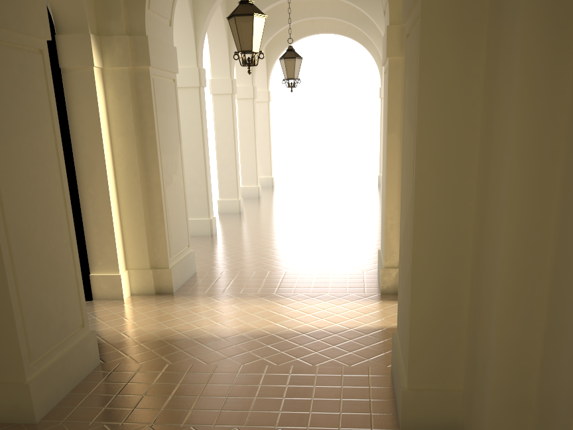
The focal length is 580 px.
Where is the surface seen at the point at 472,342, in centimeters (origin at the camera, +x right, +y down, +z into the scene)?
(151, 103, 459)

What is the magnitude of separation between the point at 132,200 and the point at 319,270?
3.69 meters

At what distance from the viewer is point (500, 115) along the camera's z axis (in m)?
3.99

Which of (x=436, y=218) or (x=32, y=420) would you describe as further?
(x=32, y=420)

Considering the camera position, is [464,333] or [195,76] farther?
[195,76]

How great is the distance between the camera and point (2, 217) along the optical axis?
17.6 feet

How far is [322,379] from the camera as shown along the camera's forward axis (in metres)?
6.23

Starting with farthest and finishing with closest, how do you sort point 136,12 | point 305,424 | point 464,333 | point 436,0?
point 136,12 > point 305,424 > point 464,333 > point 436,0

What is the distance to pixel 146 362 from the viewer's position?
22.6 ft

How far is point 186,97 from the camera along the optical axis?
576 inches

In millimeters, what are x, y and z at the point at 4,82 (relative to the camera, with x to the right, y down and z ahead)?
(-2517, -1157, 5537)

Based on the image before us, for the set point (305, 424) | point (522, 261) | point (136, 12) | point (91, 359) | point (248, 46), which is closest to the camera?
point (522, 261)

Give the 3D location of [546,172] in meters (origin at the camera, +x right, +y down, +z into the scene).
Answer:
(1.61, -0.26, 3.66)

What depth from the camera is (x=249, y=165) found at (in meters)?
22.5

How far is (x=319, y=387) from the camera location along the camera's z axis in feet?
19.7

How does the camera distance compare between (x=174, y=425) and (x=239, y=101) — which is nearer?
(x=174, y=425)

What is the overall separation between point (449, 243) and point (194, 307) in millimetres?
5216

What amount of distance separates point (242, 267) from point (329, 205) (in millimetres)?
8834

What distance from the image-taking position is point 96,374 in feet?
21.6

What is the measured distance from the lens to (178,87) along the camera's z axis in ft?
48.0

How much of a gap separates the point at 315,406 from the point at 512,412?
2198 millimetres

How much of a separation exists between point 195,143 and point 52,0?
6.09 metres

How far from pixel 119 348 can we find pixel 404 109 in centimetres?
454
